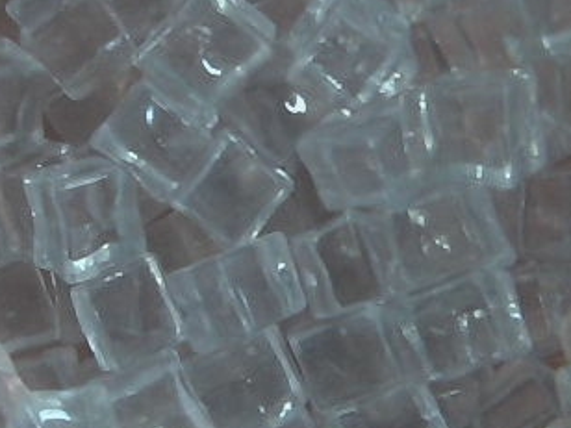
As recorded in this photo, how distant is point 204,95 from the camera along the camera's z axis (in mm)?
197

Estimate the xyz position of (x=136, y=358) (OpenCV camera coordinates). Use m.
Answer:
(-0.035, 0.034, 0.200)

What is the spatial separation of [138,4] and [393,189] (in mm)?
72

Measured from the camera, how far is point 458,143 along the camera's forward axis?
190 millimetres

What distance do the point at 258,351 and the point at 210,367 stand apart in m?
0.01

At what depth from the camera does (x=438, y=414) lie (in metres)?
0.20

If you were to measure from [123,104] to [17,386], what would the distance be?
68 millimetres

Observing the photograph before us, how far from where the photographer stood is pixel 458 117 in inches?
7.45

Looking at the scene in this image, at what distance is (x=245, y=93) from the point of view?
0.20m

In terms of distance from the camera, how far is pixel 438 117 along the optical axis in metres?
0.19

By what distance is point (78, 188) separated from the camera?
7.81 inches

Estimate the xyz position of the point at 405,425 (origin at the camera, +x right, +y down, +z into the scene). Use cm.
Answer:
(2.7, 4.7, 19.7)

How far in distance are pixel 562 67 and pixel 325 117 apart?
5.1 cm

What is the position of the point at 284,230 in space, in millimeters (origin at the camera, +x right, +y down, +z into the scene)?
(0, 4, 203)

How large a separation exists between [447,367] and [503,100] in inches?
2.39

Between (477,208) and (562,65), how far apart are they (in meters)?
0.04

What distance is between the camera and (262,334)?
0.20 meters

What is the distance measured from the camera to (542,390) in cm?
19.6
